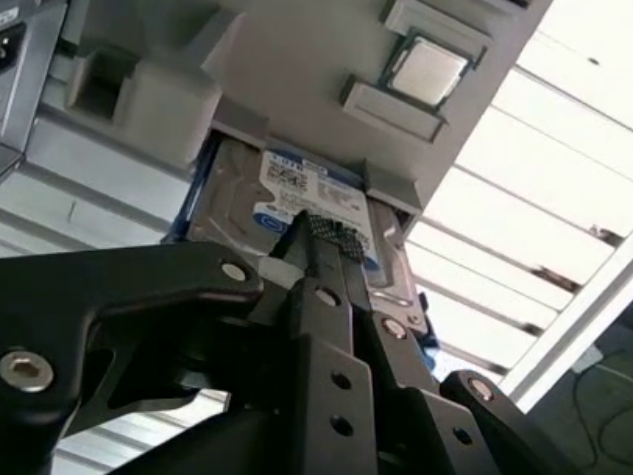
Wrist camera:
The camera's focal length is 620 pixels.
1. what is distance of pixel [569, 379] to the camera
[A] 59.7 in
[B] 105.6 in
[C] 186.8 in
A
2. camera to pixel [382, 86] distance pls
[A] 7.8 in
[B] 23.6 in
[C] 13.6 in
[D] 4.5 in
C
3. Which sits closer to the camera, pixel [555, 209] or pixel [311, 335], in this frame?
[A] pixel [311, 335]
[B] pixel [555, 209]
A
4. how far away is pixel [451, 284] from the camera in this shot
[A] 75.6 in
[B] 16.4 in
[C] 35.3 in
B
